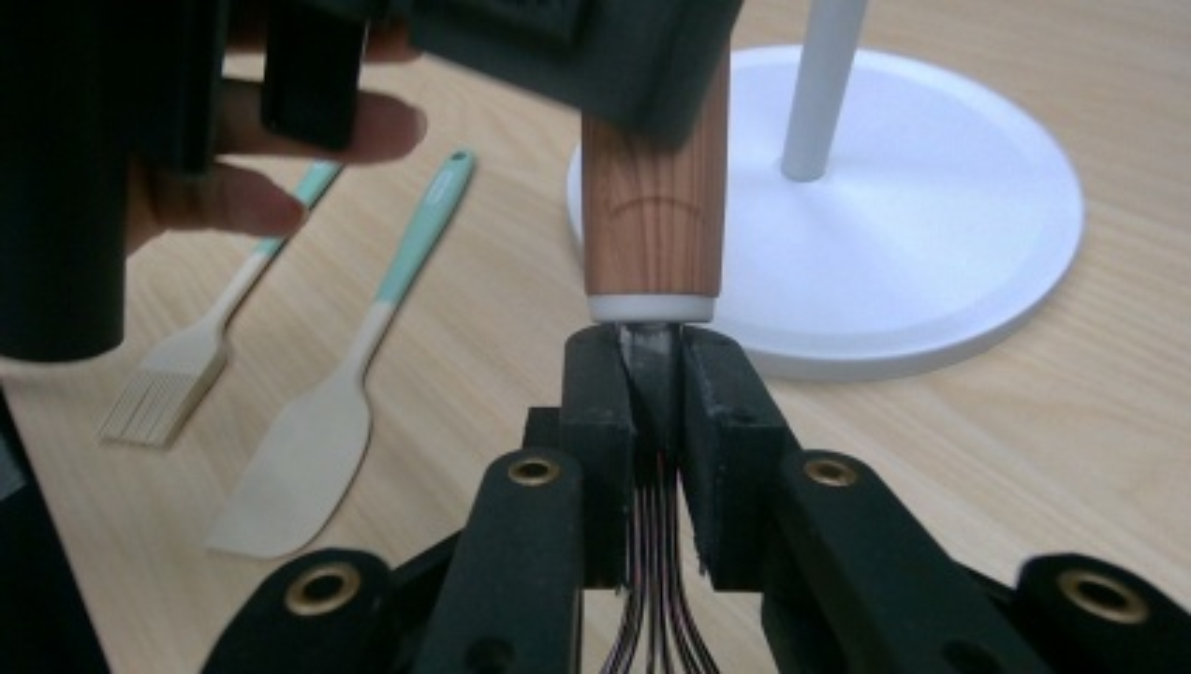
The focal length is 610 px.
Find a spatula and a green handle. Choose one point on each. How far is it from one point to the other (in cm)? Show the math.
Spatula: pixel (296, 481), depth ≈ 21.3 cm
Green handle: pixel (439, 197), depth ≈ 28.6 cm
Offset in the image plane ≈ 12.1 cm
Depth offset = 28.6 - 21.3 = 7.3 cm
Distance = sqrt(offset in the image plane^2 + depth offset^2) = sqrt(12.1^2 + 7.3^2) = 14.1 cm
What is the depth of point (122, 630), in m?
0.19
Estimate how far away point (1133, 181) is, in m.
0.26
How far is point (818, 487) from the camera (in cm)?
6.8
